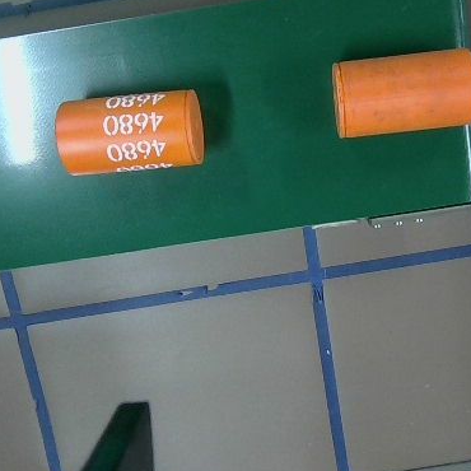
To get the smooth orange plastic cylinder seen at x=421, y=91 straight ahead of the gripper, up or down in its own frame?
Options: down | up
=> up
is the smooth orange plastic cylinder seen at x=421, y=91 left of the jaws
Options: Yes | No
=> No
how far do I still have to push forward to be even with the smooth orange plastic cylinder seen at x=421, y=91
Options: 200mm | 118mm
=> 200mm
